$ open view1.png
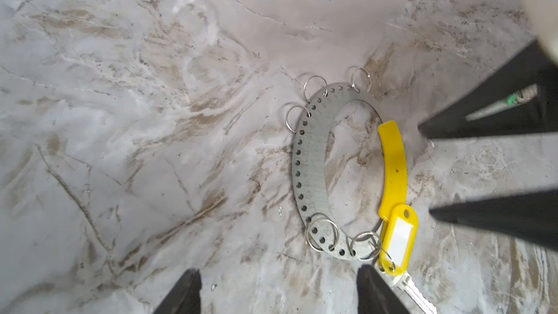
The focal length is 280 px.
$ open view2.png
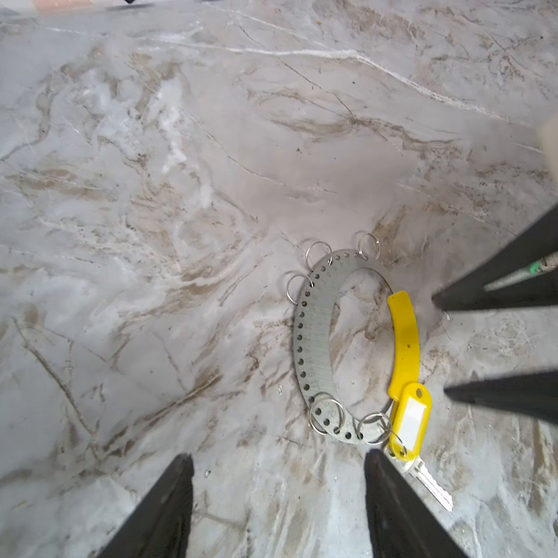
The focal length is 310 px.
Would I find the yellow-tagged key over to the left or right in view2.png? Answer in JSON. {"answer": "right"}
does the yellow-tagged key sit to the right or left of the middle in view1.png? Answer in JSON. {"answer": "right"}
